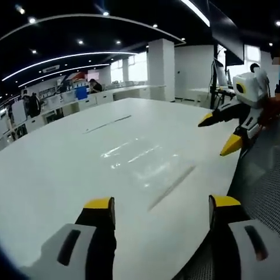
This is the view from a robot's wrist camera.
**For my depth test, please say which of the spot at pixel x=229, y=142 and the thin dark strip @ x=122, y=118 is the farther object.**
the thin dark strip @ x=122, y=118

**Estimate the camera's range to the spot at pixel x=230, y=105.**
211 mm

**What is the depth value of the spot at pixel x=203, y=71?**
4073 mm

